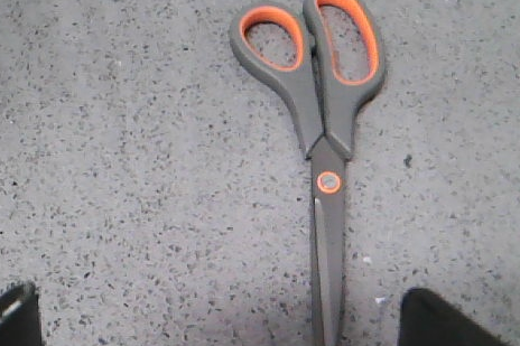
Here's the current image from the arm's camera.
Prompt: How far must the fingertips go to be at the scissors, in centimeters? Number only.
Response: 16.9

